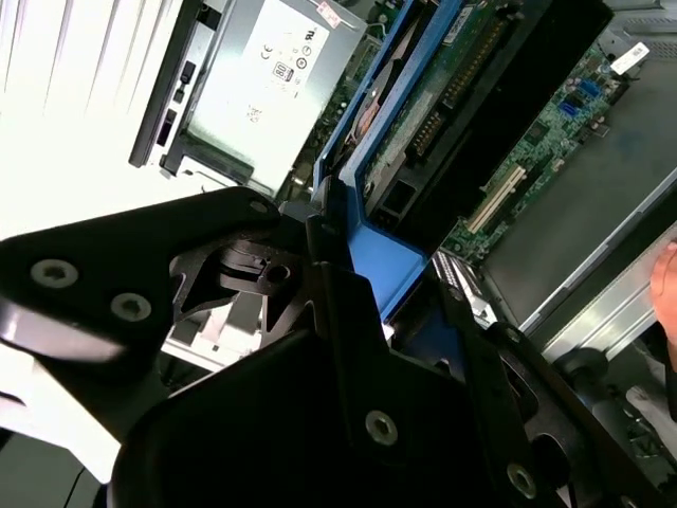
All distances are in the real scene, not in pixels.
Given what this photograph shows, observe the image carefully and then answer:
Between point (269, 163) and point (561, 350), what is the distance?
50.0cm

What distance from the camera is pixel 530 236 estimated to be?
425 millimetres

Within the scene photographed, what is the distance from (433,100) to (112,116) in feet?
1.403

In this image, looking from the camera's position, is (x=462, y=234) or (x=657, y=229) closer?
(x=657, y=229)

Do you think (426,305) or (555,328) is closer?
(426,305)

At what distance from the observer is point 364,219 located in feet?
0.426

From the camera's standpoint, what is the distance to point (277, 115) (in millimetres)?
284

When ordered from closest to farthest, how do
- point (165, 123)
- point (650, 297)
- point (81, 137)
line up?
point (165, 123), point (81, 137), point (650, 297)

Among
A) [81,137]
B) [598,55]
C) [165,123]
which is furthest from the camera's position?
[81,137]

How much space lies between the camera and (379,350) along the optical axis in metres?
0.082

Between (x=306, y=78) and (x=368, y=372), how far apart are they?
0.789ft

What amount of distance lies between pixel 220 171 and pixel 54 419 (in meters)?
0.241

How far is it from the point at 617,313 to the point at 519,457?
0.585 metres

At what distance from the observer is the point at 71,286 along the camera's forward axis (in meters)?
0.066

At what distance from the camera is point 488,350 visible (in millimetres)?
100

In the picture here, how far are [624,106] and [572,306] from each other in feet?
0.685

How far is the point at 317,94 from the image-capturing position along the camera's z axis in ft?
0.911

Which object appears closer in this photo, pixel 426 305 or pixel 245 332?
pixel 426 305

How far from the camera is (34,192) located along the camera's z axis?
486mm

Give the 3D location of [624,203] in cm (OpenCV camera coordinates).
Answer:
(22.0, -3.7, 31.7)

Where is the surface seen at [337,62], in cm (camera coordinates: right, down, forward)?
(0.1, -12.1, 26.8)

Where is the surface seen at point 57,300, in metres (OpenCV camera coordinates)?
(-0.043, 0.007, 0.063)

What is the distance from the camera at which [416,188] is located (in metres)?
0.126
